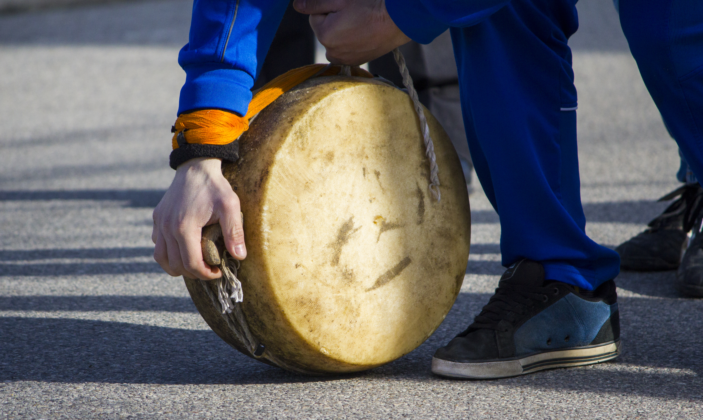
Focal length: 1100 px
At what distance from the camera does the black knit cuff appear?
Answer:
around 1.51 m
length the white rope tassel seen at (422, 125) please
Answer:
around 0.23 m
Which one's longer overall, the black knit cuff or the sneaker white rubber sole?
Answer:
the sneaker white rubber sole
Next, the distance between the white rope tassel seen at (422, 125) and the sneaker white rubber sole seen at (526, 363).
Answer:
around 0.39 m
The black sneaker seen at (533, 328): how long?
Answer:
around 0.29 m
